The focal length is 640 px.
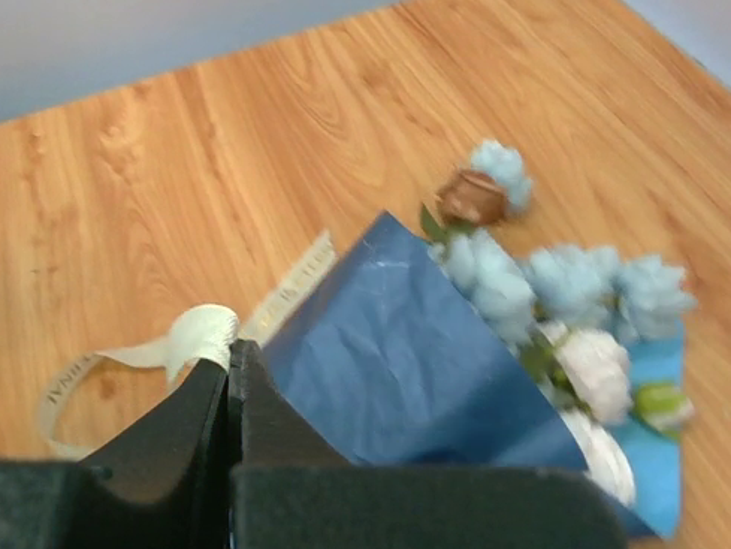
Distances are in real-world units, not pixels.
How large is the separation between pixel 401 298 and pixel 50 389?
280 millimetres

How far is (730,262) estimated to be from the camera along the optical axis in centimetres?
51.9

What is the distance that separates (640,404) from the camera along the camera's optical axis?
1.413 ft

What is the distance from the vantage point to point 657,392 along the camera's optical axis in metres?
0.430

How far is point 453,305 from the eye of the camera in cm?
34.2

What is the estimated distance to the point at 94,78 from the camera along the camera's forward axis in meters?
0.662

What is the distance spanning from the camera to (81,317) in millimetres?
484

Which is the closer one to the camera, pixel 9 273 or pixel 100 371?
pixel 100 371

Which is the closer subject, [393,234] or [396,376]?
[396,376]

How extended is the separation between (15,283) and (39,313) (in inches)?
1.67

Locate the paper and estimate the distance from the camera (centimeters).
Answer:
(396, 365), 33.9 centimeters

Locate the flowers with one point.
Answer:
(576, 290)

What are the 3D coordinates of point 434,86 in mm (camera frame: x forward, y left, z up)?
(636, -64, 182)

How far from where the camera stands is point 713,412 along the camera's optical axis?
1.485 ft

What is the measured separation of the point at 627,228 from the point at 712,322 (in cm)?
9.2

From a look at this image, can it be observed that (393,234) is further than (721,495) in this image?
No

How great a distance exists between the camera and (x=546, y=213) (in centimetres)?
54.7

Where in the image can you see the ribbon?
(202,328)

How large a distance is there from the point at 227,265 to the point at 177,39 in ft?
1.001

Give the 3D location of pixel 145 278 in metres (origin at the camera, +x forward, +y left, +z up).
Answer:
(0.506, 0.180, -0.004)
